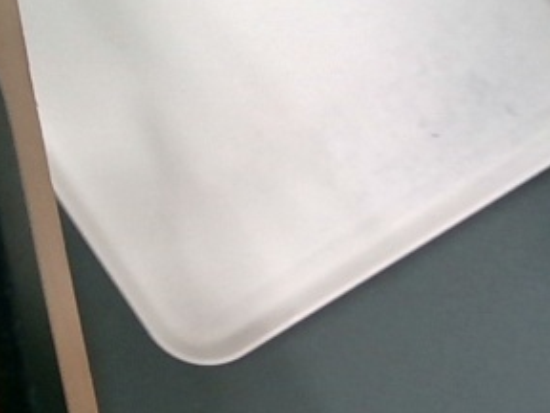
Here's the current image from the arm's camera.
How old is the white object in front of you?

I can't tell its age from a photo.

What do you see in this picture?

A white, tray-like object with a rounded corner and a raised rim lies on a dark grey-green surface, with a tan strip along the left side.

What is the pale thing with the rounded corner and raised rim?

It looks like a white tray

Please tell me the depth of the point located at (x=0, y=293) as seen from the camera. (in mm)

117 mm

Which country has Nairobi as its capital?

Kenya

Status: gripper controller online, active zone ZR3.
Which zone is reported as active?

ZR3

